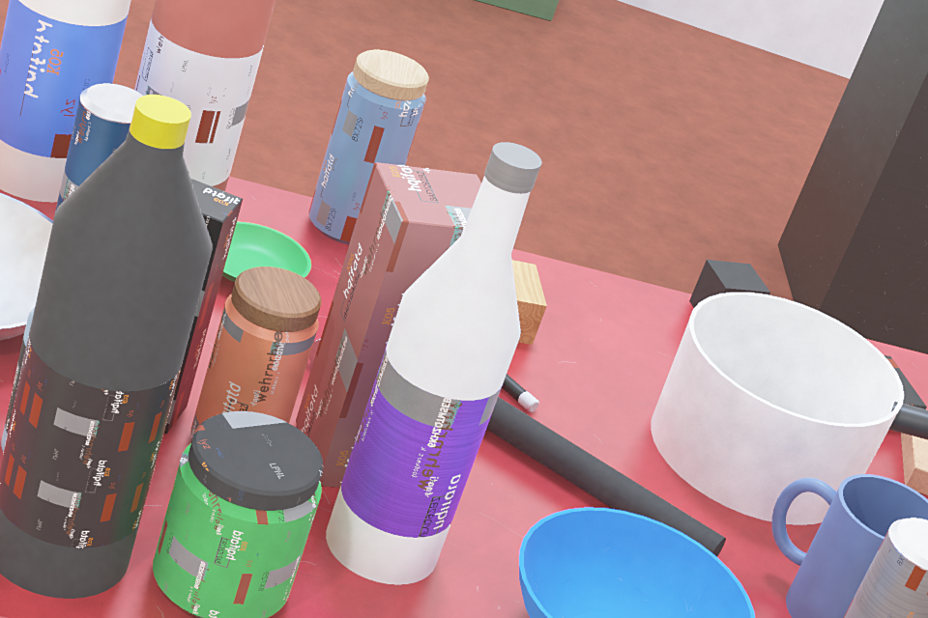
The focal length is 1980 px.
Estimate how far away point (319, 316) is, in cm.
152.2
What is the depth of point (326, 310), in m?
1.53
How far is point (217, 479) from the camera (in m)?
1.15
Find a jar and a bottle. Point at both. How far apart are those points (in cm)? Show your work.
Jar: at (261, 346), depth ~ 127.3 cm
Bottle: at (102, 362), depth ~ 108.8 cm
Gap across the image ~ 6.8 cm
Depth gap = 127.3 - 108.8 = 18.5 cm
Distance = sqrt(gap across the image**2 + depth gap**2) = sqrt(6.8**2 + 18.5**2) = 19.7 cm
